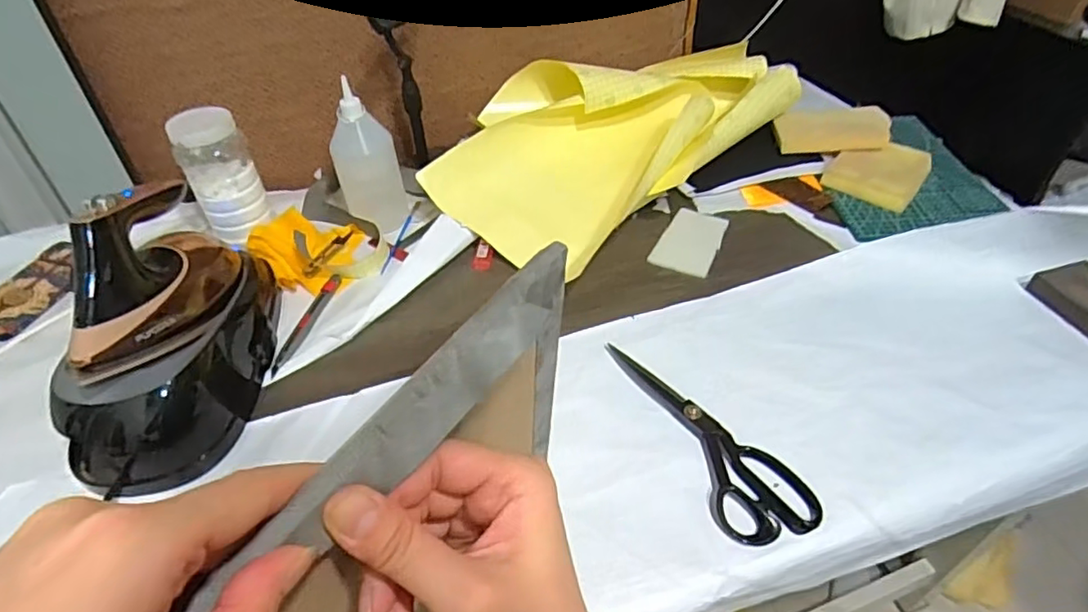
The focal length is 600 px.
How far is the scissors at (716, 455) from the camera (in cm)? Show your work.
Edges: (605, 344), (818, 526)
True size across the view ≈ 26.2 cm
Size in the image = √((818 - 605)² + (526 - 344)²) = 280 px
Distance = focal length · true size / size in the image = 600 · 26.2 / 280 = 56.1 cm
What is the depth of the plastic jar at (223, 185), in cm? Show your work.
Edges: (177, 113), (245, 244)
True size across the view ≈ 17.8 cm
Size in the image = √((245 - 177)² + (244 - 113)²) = 148 px
Distance = focal length · true size / size in the image = 600 · 17.8 / 148 = 72.2 cm
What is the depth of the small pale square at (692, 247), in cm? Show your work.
Edges: (698, 212), (676, 271)
True size across the view ≈ 8.1 cm
Size in the image = √((698 - 676)² + (271 - 212)²) = 63 px
Distance = focal length · true size / size in the image = 600 · 8.1 / 63 = 77.1 cm
